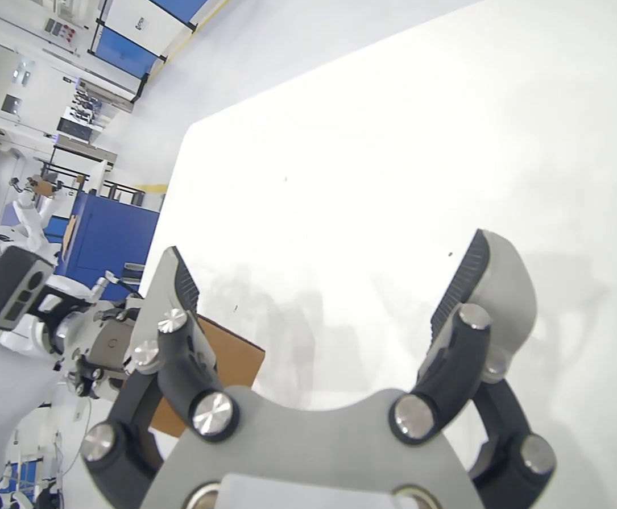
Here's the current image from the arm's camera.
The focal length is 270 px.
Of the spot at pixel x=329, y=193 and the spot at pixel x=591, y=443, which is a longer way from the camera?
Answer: The spot at pixel x=329, y=193.
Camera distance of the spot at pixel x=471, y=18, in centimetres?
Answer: Approx. 23.8 cm.
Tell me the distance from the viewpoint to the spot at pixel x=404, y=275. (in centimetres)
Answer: Approx. 24.7 cm.
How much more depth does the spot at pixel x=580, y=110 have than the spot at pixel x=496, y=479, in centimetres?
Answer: Approx. 11.5 cm.
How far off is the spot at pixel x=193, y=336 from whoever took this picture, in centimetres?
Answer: Approx. 8.1 cm.
